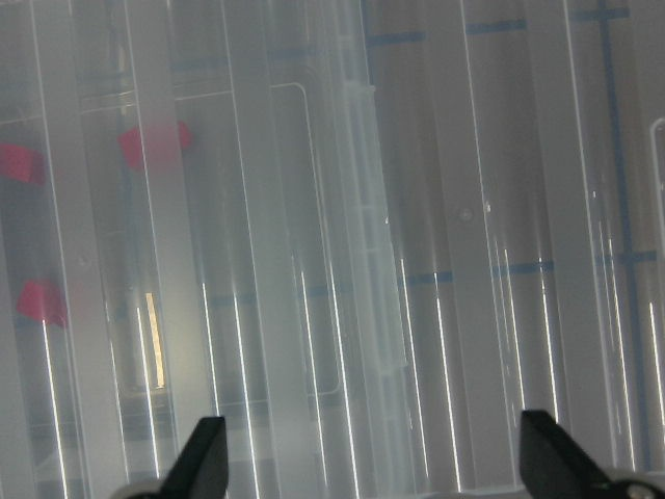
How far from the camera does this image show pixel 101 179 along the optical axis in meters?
0.47

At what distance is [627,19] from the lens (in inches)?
18.38

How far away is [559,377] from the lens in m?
0.47

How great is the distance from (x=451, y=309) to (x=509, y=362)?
0.256 feet

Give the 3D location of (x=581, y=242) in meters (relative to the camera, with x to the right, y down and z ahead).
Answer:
(0.239, -0.003, 0.472)

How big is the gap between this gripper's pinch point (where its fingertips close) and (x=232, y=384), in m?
0.34

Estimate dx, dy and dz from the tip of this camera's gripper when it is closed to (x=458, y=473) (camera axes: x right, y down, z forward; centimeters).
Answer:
(10.9, 16.7, 32.0)

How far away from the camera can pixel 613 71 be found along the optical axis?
46.8cm

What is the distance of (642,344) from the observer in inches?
18.59

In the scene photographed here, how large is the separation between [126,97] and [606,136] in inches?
18.49

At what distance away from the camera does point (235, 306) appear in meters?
0.47

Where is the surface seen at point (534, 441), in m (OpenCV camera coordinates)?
(0.055, 0.055, 0.135)

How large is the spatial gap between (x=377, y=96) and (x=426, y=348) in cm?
25.5

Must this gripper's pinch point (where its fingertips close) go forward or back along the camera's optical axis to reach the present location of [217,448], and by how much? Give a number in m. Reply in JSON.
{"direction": "back", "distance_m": 0.025}

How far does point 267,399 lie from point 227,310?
0.10 meters

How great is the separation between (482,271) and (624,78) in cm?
23.5

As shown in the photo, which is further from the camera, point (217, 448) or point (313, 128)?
point (313, 128)

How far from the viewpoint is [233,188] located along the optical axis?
1.538 feet

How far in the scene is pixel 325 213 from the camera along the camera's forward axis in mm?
471

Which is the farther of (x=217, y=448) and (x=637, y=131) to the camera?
(x=637, y=131)

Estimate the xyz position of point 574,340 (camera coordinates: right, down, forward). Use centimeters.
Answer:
(23.2, 9.3, 47.4)

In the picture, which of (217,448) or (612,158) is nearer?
(217,448)

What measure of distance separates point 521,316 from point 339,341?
0.18 meters

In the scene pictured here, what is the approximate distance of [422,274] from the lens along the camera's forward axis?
1.564ft

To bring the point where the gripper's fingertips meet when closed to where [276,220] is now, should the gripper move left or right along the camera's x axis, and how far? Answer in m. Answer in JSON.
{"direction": "left", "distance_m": 0.071}
